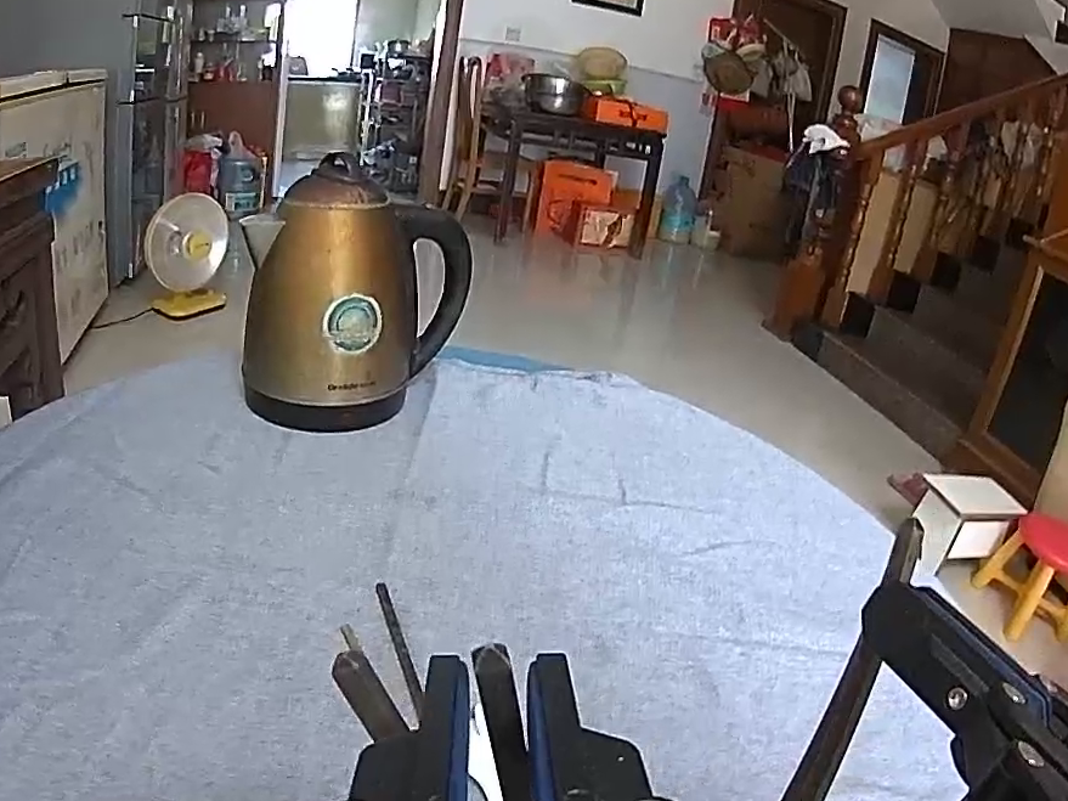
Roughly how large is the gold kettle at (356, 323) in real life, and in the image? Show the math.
Real size ~ 21.8 cm
Edges: (356, 175), (356, 428)
Apparent size = 428 - 175 = 253 px
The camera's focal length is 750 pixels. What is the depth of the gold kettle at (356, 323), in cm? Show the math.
Depth = focal length * real size / apparent size = 750 * 21.8 / 253 = 64.6 cm
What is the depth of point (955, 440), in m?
2.161
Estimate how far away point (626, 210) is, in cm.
399.6
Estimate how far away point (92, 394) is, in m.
0.647
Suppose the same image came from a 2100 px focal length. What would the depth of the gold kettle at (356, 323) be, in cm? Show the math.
Depth = focal length * real size / apparent size = 2100 * 21.8 / 253 = 180.9 cm
